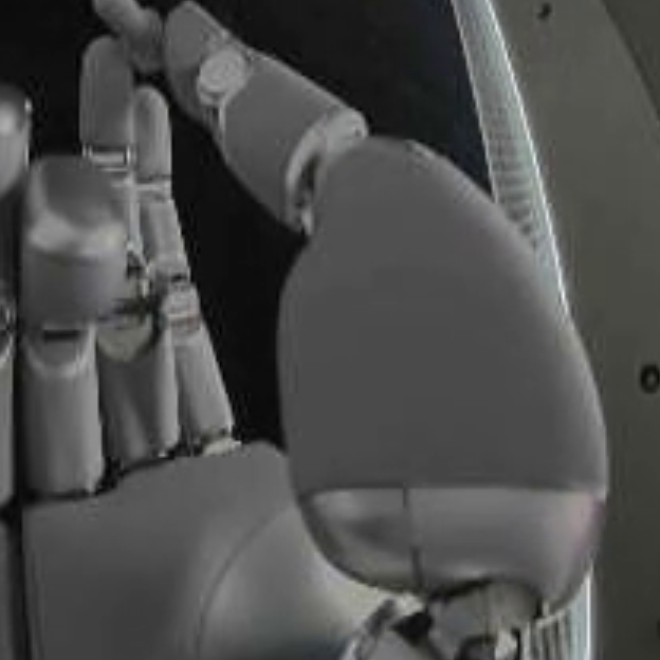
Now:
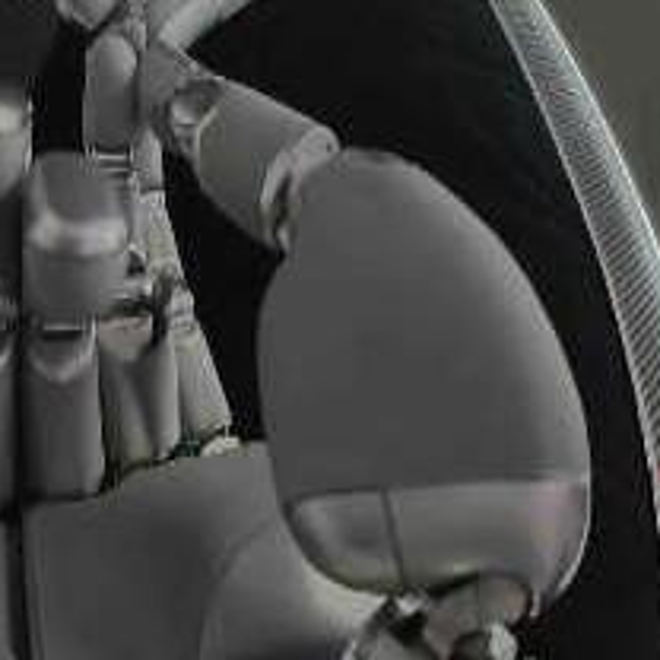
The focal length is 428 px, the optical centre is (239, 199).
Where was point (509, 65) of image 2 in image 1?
[466, 111]
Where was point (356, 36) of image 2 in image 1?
[330, 30]
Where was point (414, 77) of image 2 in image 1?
[375, 88]
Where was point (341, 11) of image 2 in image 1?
[321, 0]
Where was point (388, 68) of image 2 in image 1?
[353, 71]
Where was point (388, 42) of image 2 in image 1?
[359, 47]
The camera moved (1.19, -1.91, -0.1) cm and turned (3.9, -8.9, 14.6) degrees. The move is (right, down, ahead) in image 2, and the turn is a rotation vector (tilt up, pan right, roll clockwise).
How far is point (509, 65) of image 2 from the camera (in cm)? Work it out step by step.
Match in image 1: (466, 111)
Lens distortion: too large to triangulate
Estimated depth ≈ 158.5 cm
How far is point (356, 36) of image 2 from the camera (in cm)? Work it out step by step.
Match in image 1: (330, 30)
Lens distortion: too large to triangulate
Estimated depth ≈ 128.6 cm
